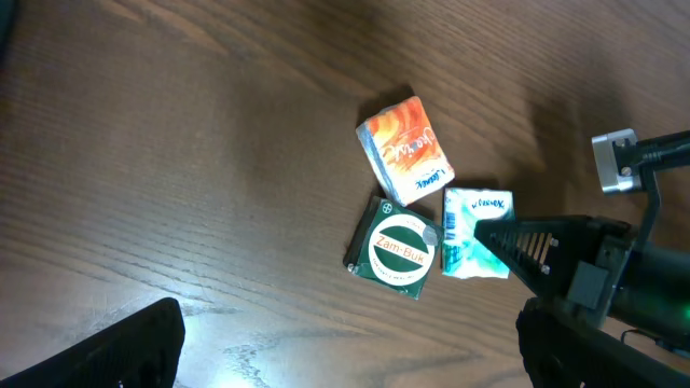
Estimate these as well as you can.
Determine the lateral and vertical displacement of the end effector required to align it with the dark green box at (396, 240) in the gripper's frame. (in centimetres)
right by 3.8; down by 8.0
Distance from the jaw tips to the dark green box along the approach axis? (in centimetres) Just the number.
15.9
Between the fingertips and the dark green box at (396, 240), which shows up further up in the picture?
the dark green box at (396, 240)
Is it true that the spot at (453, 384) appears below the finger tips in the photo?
yes
